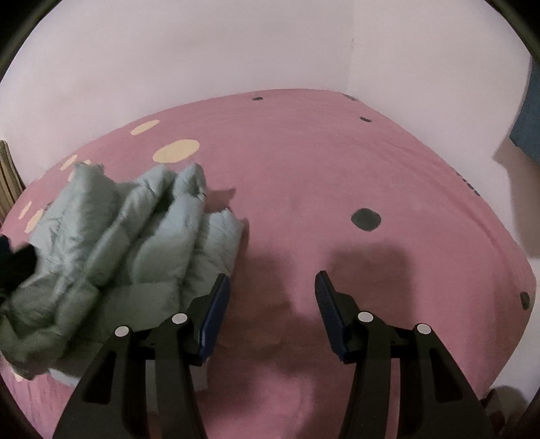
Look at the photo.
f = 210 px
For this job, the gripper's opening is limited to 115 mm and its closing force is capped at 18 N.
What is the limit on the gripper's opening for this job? The gripper's opening is limited to 115 mm.
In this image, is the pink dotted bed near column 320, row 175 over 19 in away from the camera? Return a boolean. False
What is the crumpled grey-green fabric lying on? A pink spotted fabric surface
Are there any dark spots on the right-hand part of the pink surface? Yes, there are a few.
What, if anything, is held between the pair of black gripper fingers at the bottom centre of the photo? Nothing is held between those fingers.
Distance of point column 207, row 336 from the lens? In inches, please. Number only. 2.7
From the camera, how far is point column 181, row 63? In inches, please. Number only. 19.5
